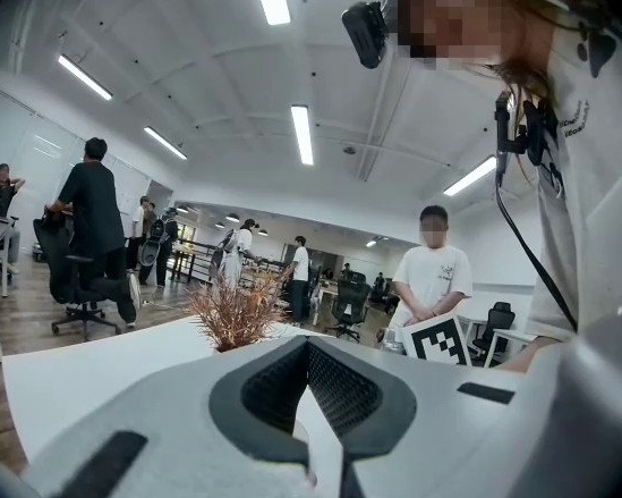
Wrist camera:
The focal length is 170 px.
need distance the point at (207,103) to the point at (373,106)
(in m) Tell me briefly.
roughly 3.32 m
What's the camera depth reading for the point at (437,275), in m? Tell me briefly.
Roughly 0.93 m.
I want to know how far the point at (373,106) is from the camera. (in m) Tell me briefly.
It's roughly 2.26 m from the lens.
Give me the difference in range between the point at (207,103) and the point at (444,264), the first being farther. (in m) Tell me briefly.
The point at (207,103) is 1.74 m farther back.
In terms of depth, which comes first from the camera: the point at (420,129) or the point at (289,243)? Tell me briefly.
The point at (420,129) is closer.
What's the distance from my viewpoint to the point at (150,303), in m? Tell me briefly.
Looks like 2.07 m.
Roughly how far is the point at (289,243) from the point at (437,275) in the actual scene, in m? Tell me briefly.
Best guess: 4.38 m.
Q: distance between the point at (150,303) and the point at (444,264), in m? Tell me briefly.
It's about 3.72 m.
